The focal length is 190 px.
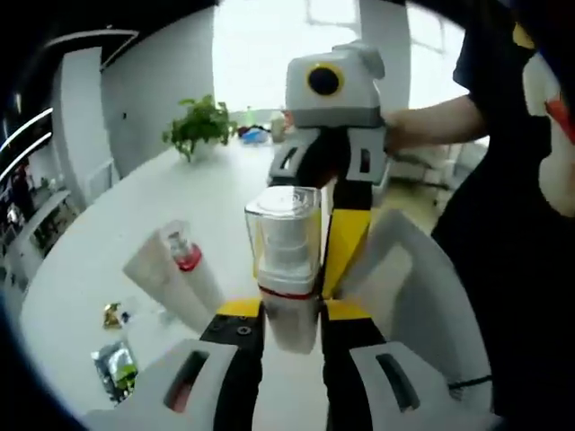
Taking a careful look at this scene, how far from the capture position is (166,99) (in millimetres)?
1885

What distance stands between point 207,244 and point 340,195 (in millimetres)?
376

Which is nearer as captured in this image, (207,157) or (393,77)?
(207,157)

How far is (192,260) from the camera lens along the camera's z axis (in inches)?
7.97

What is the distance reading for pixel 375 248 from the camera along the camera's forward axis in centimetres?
26.6

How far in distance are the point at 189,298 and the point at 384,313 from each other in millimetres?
271

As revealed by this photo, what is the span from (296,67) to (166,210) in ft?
1.902

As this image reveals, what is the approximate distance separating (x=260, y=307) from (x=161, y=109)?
3.068 meters

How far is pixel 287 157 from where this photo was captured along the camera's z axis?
0.144m

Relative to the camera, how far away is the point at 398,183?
91.98 inches

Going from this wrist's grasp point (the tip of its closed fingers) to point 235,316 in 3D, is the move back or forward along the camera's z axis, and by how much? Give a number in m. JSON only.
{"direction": "back", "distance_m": 0.040}

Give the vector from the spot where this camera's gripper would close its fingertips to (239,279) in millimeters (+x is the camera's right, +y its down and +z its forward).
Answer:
(-94, 68, 204)

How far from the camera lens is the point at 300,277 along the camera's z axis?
7.8 centimetres

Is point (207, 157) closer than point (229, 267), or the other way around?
point (229, 267)

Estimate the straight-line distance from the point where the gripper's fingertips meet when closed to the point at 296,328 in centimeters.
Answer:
3.3

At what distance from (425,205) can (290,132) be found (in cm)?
239.6

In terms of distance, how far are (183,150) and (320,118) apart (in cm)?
87.2

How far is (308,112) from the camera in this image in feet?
0.470

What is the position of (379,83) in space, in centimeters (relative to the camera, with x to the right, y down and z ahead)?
(104.7, -156.4, 170.7)

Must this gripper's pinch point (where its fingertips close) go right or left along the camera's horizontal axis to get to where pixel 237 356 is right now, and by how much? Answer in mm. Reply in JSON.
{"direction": "left", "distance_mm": 18}

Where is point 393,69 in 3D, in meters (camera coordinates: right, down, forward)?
(1.231, -1.754, 1.550)

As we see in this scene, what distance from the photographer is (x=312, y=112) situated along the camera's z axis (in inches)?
5.60

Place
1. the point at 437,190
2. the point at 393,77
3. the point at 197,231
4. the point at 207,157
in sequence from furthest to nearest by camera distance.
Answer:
the point at 437,190, the point at 393,77, the point at 207,157, the point at 197,231

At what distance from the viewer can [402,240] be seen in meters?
0.225

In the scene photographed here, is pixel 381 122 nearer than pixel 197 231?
Yes

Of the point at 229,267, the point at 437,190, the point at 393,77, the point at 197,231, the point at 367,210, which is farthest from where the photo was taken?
the point at 437,190

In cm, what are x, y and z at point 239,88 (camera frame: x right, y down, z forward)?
(-64.3, -155.2, 190.9)
